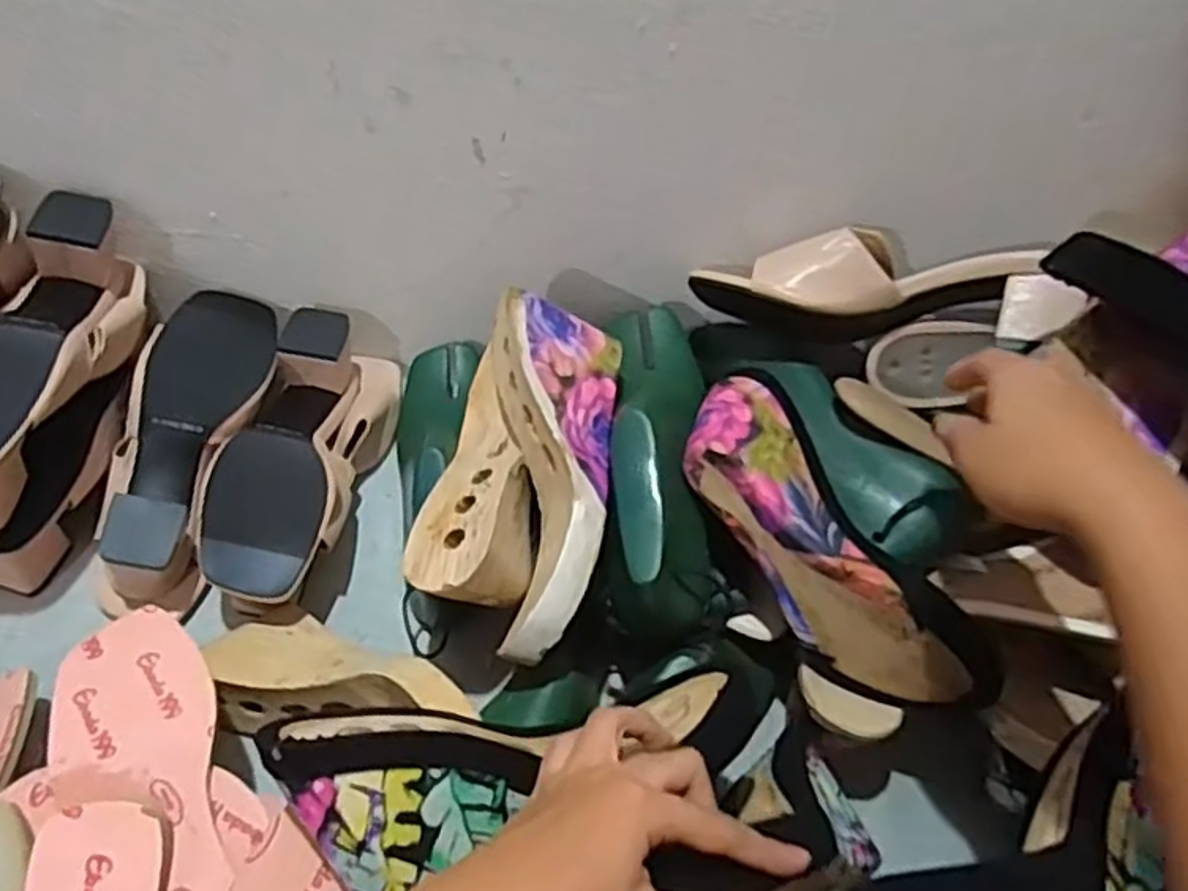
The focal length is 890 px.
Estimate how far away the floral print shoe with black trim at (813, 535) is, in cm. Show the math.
Endpoints: (748, 363), (963, 707)
Actual size ~ 23.8 cm
Size in the image = sqrt((963 - 748)**2 + (707 - 363)**2) = 406 px
Depth = focal length * actual size / size in the image = 890 * 23.8 / 406 = 52.2 cm
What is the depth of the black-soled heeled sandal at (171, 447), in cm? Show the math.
Endpoints: (229, 291), (127, 611)
Actual size ~ 24.6 cm
Size in the image = sqrt((229 - 127)**2 + (611 - 291)**2) = 336 px
Depth = focal length * actual size / size in the image = 890 * 24.6 / 336 = 65.2 cm
